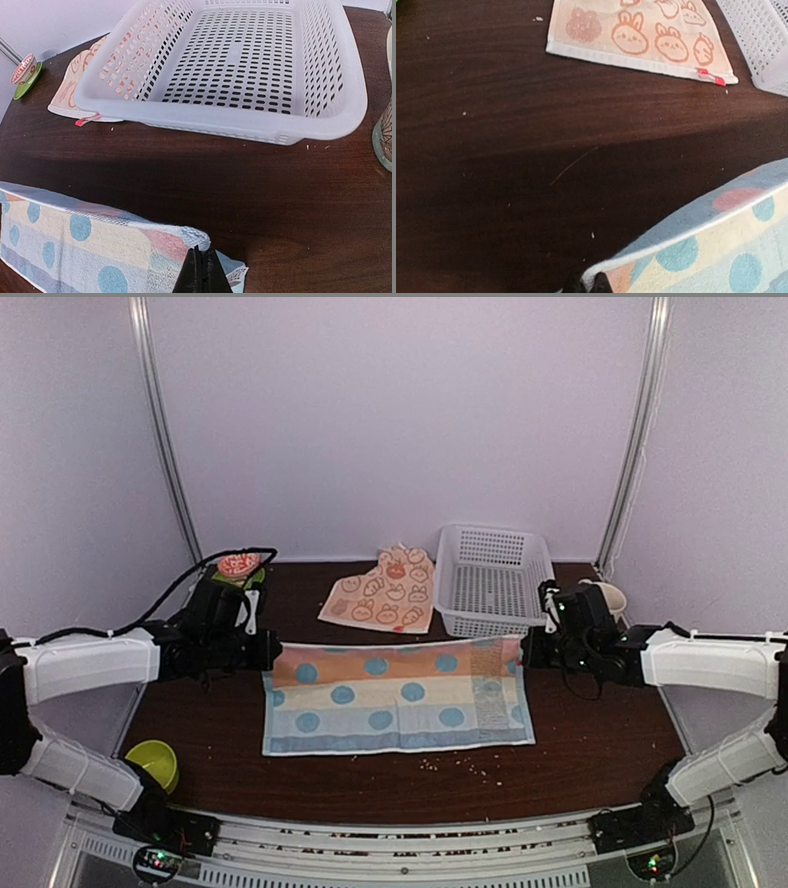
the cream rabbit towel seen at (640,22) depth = 0.302 m
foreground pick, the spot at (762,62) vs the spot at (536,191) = The spot at (536,191)
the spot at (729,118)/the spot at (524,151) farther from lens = The spot at (729,118)
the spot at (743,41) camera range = 0.341 m
